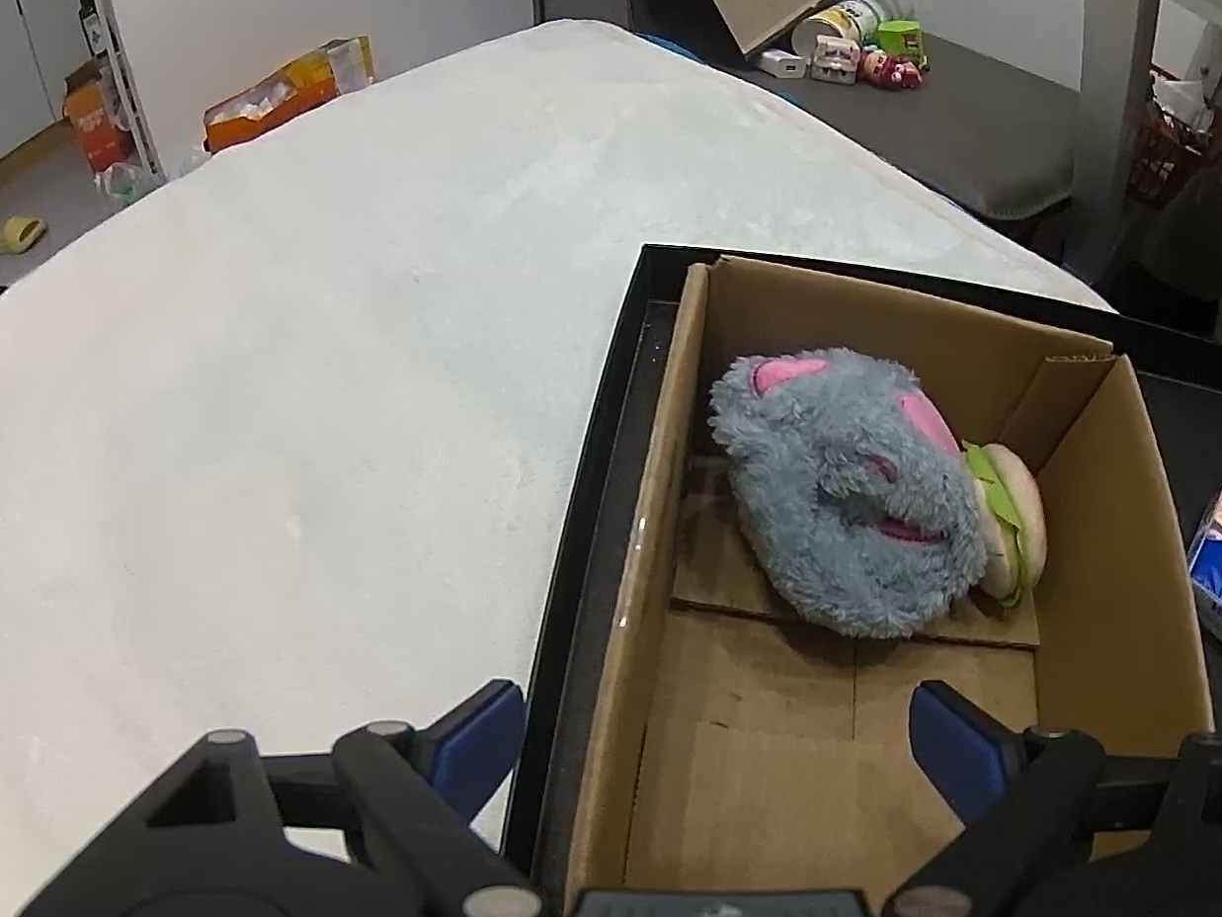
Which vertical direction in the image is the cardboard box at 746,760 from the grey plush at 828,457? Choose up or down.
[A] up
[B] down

B

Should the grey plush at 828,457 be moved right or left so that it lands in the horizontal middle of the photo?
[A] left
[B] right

A

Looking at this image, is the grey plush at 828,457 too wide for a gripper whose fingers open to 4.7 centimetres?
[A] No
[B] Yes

B

